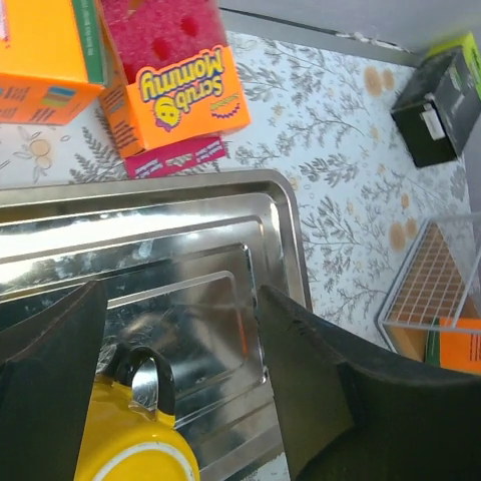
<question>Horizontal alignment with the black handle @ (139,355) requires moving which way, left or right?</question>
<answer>left</answer>
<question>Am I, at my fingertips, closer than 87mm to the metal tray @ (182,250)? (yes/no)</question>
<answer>no</answer>
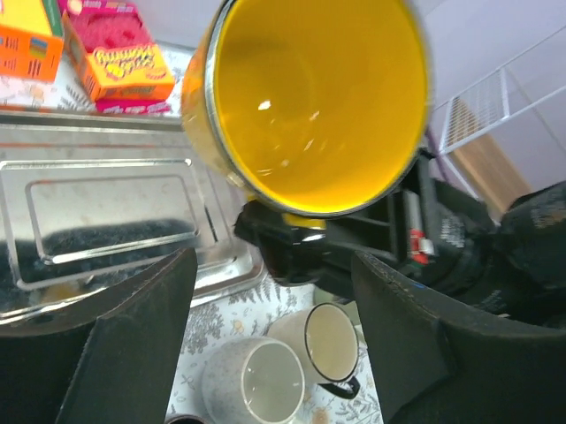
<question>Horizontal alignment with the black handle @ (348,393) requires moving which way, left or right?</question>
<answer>right</answer>
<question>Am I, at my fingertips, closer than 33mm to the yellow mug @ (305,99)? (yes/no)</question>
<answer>no</answer>
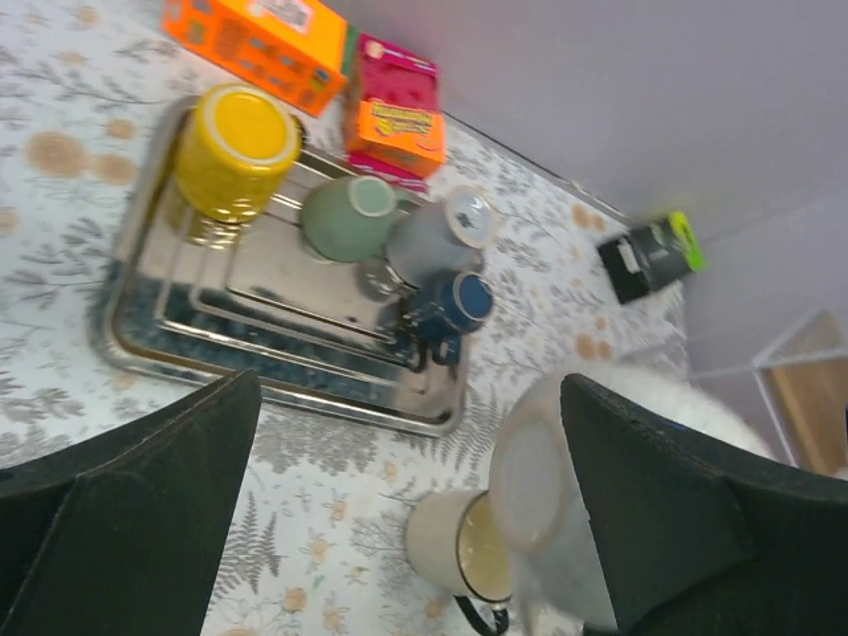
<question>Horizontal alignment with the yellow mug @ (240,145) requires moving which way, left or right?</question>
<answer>left</answer>
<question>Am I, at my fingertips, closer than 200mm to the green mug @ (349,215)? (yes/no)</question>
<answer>no</answer>
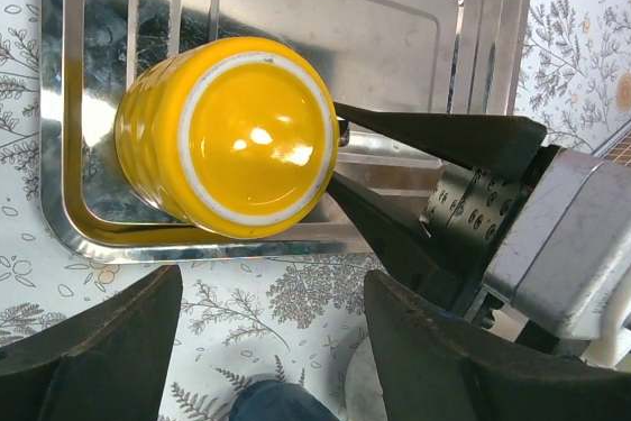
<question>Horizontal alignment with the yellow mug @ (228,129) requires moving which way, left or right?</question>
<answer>left</answer>
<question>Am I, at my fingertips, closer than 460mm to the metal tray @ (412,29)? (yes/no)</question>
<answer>yes</answer>
